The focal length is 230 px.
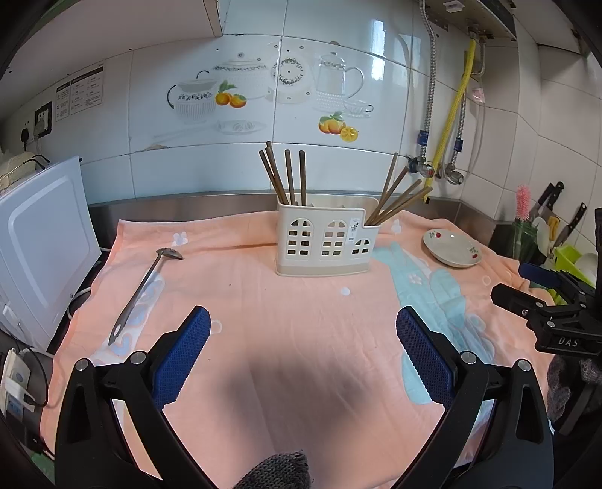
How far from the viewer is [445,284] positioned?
0.445 metres

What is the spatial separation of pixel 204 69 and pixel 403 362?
629mm

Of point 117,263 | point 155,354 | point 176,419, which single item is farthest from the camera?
point 117,263

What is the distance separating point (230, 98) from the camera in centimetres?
38.9

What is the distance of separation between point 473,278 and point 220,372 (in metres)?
0.575

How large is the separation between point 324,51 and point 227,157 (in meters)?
0.321

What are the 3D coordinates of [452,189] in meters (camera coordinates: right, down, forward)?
(0.506, -0.182, 0.653)

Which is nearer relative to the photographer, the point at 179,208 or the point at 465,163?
the point at 179,208

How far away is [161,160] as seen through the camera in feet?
1.354

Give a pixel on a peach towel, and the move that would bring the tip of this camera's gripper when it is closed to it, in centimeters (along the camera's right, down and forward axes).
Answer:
(263, 301), offset (-6.6, 6.1, 24.2)

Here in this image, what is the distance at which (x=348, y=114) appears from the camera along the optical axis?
0.465 m

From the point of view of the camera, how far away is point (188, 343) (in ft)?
0.277

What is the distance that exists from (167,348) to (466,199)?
0.873 metres

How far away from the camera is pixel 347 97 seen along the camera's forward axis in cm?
44.4

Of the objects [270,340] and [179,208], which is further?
[179,208]

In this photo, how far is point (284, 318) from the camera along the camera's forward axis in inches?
13.58

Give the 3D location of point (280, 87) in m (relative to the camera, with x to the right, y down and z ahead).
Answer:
(-0.048, -0.323, 0.403)

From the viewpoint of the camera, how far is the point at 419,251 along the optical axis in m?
0.566
